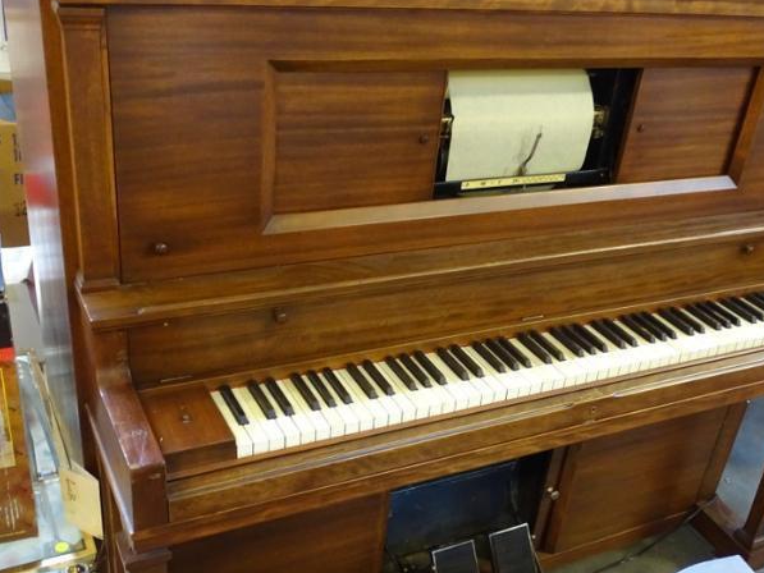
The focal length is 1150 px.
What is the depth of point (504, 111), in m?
2.032
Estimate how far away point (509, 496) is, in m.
2.673
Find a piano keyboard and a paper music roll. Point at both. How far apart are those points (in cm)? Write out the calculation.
Piano keyboard: at (499, 371), depth ~ 212.3 cm
Paper music roll: at (518, 123), depth ~ 205.5 cm
Offset across the image ~ 44.5 cm
Depth offset = 212.3 - 205.5 = 6.8 cm
Distance = sqrt(offset across the image**2 + depth offset**2) = sqrt(44.5**2 + 6.8**2) = 45.0 cm
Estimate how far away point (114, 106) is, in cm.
172.4
